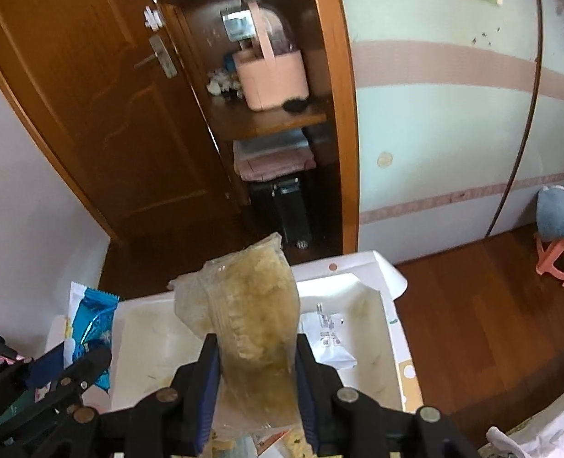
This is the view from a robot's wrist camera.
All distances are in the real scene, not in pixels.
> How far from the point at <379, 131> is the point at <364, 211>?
approximately 28.0 cm
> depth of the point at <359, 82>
approximately 56.0 cm
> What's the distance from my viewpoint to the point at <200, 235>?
approximately 145.5 cm
